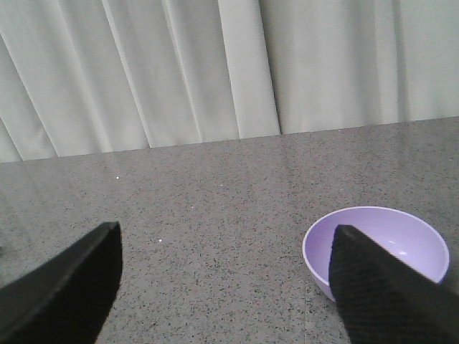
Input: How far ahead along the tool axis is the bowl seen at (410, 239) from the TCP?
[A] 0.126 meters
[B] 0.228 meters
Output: B
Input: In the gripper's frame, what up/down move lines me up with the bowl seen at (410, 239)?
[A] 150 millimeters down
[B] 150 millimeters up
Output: A
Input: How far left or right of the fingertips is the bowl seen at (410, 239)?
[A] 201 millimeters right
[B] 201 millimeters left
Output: A
